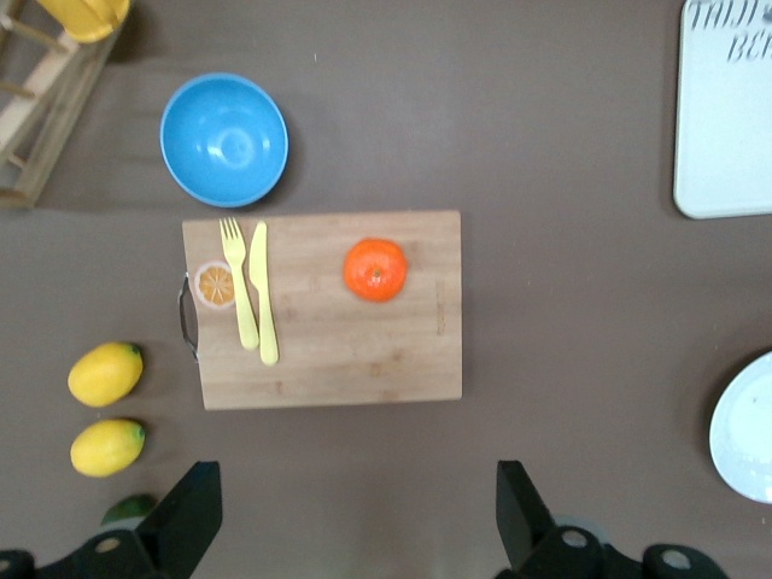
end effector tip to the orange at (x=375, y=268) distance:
35.2 centimetres
